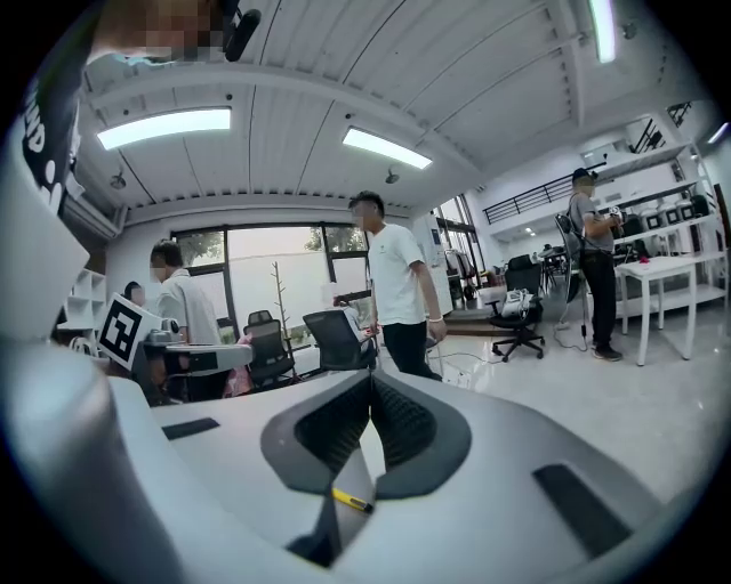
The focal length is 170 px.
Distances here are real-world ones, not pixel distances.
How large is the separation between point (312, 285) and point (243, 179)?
2021mm

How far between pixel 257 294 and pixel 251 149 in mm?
2068

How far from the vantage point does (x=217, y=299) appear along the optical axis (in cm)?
218.4

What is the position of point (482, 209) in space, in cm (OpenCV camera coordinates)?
(419.3, -296.1, 542.7)

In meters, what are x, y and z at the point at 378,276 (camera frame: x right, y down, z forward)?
(0.057, -0.078, 1.091)

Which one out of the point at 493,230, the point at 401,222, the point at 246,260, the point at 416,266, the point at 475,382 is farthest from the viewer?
the point at 493,230

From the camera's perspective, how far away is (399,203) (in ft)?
12.191

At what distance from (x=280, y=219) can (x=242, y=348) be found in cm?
319.2

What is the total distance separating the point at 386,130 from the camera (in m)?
1.662

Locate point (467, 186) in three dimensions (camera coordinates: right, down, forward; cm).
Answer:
(192.6, -201.6, 284.1)

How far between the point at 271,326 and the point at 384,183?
3024 mm

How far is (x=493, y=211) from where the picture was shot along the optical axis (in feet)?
17.010

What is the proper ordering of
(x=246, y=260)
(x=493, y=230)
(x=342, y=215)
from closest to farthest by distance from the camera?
(x=246, y=260)
(x=342, y=215)
(x=493, y=230)

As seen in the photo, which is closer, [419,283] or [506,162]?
[419,283]

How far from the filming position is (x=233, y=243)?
2373mm

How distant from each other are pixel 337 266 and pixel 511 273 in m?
2.910

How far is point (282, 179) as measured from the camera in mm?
2146

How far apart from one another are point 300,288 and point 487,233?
6269 millimetres

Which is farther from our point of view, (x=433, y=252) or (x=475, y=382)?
(x=433, y=252)

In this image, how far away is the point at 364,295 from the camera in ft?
11.901

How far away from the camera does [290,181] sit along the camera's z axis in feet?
7.357

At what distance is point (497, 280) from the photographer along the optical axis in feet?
18.349
